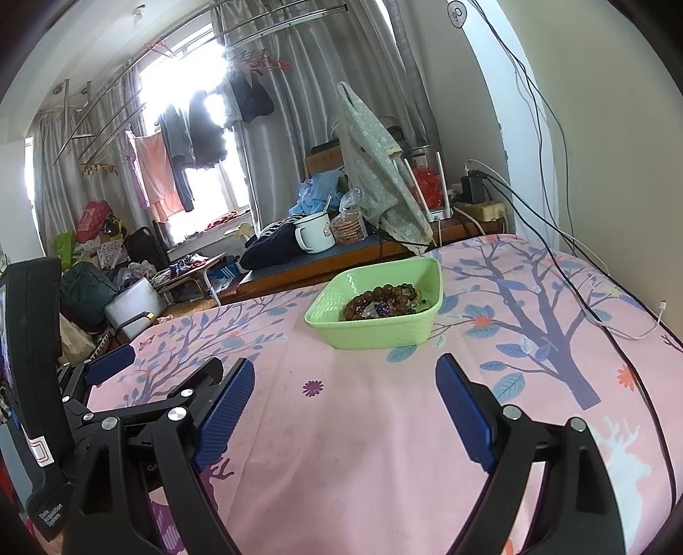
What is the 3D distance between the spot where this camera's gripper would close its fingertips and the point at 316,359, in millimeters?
214

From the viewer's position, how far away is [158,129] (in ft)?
4.30

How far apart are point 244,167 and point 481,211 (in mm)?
1651

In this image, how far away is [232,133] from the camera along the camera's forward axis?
1545 mm

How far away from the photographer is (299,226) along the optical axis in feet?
2.01

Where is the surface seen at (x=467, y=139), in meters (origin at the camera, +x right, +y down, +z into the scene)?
(0.328, -0.400, 0.553)

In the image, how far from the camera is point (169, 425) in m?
0.06

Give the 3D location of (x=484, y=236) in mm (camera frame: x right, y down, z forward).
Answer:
(308, -118, 506)

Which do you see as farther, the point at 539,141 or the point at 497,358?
the point at 539,141

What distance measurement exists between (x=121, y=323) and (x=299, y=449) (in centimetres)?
176.9

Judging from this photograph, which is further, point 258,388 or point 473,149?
point 473,149

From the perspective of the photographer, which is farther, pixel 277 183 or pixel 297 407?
pixel 277 183

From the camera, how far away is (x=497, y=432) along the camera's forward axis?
6.1 centimetres

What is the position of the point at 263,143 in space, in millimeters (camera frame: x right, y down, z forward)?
(-540, -996, 1516)

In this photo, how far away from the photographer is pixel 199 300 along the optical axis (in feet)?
5.54

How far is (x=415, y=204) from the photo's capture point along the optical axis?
0.50 m

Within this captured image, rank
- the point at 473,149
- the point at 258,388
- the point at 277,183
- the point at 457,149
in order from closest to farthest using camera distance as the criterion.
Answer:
1. the point at 258,388
2. the point at 473,149
3. the point at 457,149
4. the point at 277,183

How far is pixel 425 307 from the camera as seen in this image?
0.36 m

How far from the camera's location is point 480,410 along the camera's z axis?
69 millimetres

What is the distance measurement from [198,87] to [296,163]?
3.108ft

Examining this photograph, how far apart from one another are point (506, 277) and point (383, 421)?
30.1cm

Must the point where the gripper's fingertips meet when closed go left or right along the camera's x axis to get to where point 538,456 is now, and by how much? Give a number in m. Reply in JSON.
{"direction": "right", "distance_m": 0.058}

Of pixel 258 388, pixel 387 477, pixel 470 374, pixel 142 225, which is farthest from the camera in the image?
pixel 142 225

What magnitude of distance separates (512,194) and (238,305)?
2.203 feet

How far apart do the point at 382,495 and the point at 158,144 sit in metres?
2.18

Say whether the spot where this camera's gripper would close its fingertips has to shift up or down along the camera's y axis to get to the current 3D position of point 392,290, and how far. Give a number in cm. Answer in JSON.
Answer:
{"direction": "up", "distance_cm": 3.7}

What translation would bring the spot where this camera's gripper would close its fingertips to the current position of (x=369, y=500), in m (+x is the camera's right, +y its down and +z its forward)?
(0.018, 0.122, 0.021)
